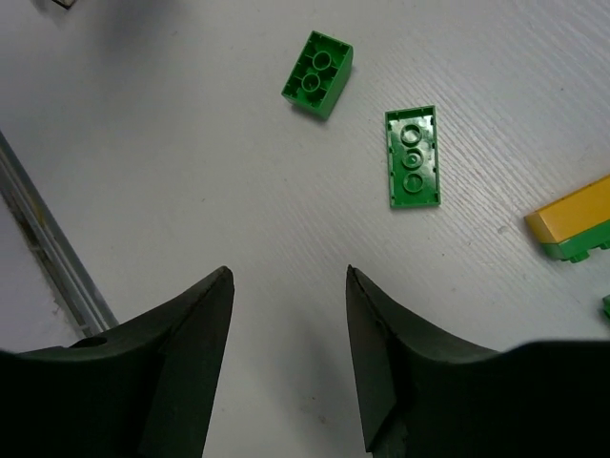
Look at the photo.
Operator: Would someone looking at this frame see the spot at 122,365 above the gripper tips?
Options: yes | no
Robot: no
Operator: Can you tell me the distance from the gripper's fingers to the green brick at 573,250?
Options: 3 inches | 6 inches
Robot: 6 inches
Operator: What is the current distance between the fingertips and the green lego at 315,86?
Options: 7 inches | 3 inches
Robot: 7 inches
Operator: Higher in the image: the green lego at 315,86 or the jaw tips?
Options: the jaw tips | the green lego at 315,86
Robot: the green lego at 315,86
